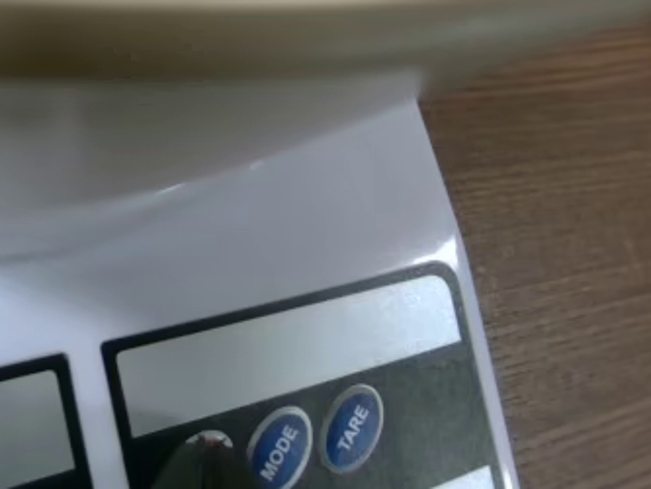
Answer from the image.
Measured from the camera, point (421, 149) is thirteen centimetres away.
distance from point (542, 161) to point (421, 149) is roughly six centimetres
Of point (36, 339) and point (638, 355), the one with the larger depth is point (638, 355).
